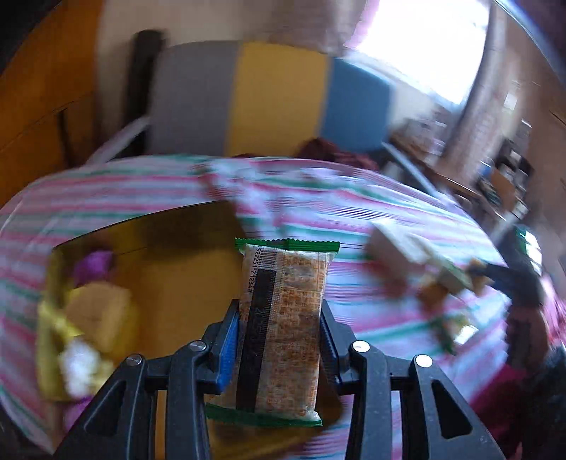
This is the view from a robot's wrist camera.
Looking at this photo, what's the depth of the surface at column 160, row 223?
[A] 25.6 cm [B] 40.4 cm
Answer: [A] 25.6 cm
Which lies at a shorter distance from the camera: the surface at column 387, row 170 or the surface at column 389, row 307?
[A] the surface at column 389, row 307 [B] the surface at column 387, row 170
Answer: [A] the surface at column 389, row 307
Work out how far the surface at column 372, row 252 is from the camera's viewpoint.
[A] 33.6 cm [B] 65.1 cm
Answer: [A] 33.6 cm
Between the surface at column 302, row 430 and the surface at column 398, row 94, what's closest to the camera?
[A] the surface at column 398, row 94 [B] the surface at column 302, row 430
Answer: [B] the surface at column 302, row 430
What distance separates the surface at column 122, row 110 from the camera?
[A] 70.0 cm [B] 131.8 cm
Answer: [A] 70.0 cm
